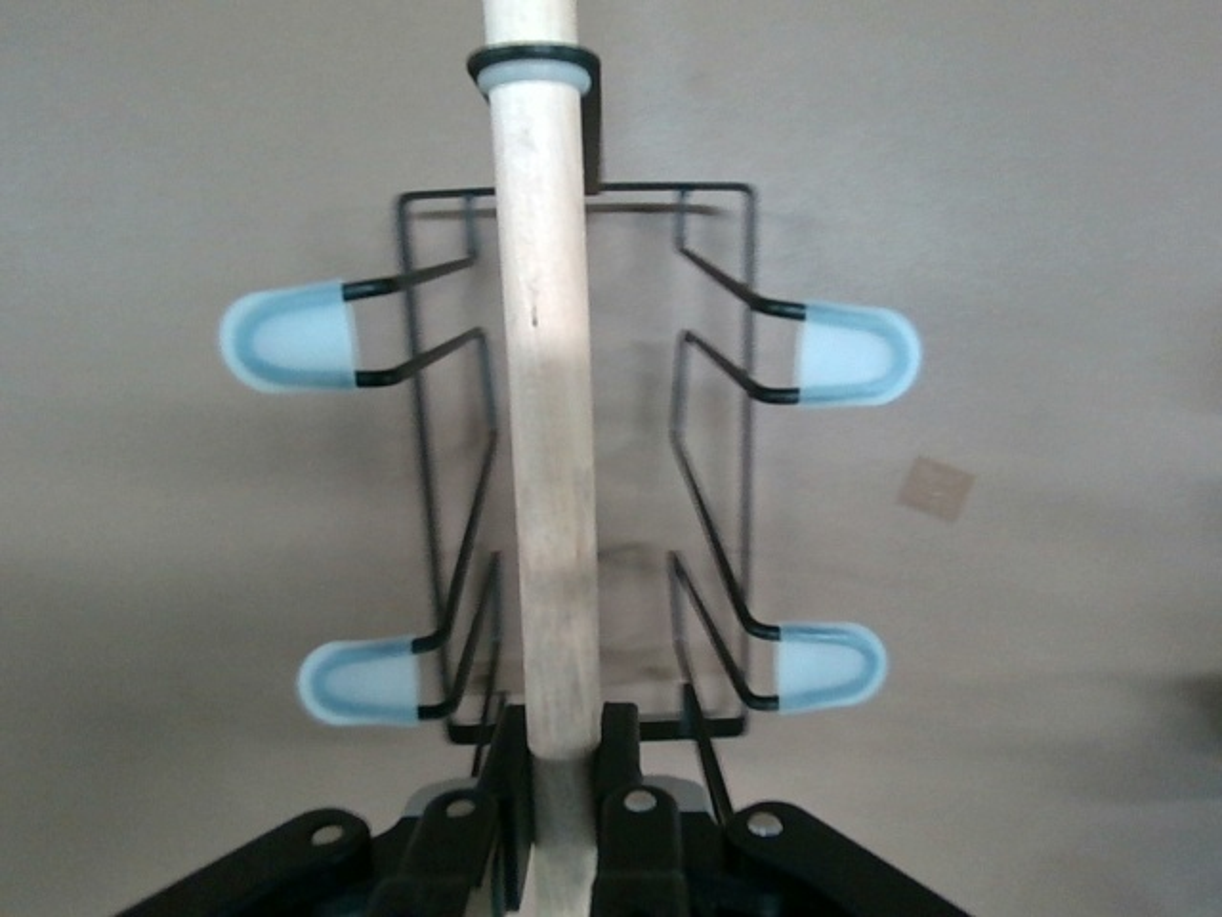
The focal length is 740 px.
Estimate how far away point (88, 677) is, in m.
0.33
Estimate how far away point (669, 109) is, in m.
0.29
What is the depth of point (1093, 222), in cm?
30.7
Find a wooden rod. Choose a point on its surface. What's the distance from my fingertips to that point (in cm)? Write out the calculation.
Where the fingertips would meet: pixel (570, 746), depth ~ 16.4 cm
Wooden rod: pixel (537, 115), depth ~ 11.8 cm
Ahead = object depth - fingertip depth = 11.8 - 16.4 = -4.6 cm
Right of the fingertips ~ -0.2 cm
Down from the fingertips ~ -11.8 cm
Total distance = sqrt(ahead**2 + right**2 + down**2) = sqrt((-4.6)**2 + (-0.2)**2 + (-11.8)**2) = 12.7 cm
